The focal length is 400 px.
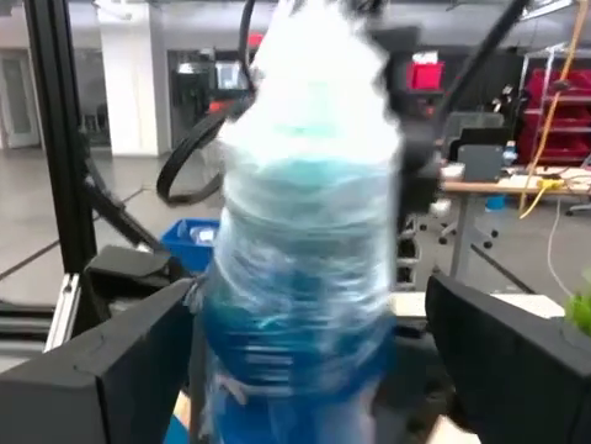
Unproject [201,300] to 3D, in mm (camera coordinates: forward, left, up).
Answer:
(100, 24, -20)

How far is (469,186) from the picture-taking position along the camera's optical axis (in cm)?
193.0

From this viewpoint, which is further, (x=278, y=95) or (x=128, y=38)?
(x=128, y=38)

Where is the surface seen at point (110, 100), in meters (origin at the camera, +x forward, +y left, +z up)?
(4.493, 2.175, 1.422)

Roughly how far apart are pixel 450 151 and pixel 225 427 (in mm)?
2153

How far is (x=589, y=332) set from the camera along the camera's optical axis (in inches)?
17.25

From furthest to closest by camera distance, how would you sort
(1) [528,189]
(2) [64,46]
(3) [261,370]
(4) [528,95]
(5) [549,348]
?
(4) [528,95]
(1) [528,189]
(2) [64,46]
(3) [261,370]
(5) [549,348]

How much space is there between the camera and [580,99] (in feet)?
12.498

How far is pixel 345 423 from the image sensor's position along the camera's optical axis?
0.098 meters

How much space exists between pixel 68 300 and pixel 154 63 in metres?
4.588

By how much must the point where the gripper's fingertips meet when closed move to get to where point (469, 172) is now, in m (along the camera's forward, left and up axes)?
(1.874, -0.843, 0.262)

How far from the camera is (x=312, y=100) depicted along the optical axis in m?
0.081

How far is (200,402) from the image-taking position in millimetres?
113

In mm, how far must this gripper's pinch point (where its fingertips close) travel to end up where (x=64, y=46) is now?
471

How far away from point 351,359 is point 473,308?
29 mm

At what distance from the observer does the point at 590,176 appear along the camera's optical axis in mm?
2052

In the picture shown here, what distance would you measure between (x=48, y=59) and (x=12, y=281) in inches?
92.67

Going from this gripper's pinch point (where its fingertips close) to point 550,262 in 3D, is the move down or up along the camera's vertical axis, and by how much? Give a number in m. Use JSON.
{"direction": "down", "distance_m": 0.257}

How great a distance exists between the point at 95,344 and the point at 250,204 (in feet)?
0.129

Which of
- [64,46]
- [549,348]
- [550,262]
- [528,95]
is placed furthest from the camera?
[528,95]

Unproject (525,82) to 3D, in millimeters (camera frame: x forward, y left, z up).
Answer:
(4039, -2263, 1381)

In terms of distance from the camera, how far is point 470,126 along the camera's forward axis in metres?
1.964

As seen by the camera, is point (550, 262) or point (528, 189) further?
point (550, 262)

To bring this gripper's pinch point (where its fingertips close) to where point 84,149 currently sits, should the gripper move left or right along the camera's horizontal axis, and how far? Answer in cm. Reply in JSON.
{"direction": "left", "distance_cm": 26.2}

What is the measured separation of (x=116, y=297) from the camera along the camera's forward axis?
17.3 centimetres

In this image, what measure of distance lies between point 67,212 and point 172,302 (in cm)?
46.6

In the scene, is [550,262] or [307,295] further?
[550,262]
